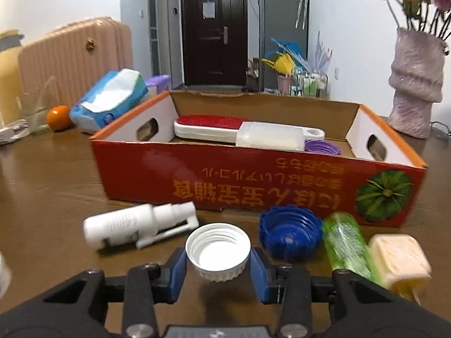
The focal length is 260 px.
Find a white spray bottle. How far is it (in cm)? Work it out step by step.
Pixel: (136, 224)
Edge pixels: (136, 206), (145, 246)
Size in the image = sqrt((145 - 136)^2 + (246 - 206)^2) = 41 px
Physical size: about 3.5 cm
Distance = focal length * physical size / size in the image = 260 * 3.5 / 41 = 22.2 cm
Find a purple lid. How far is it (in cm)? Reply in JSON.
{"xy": [321, 146], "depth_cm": 33.4}
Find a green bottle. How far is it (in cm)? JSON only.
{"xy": [346, 245], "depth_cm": 17.1}
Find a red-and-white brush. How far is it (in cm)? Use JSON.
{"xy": [210, 125], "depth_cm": 38.0}
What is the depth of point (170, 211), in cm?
22.0
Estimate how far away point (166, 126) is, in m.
0.39
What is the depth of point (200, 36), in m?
4.08
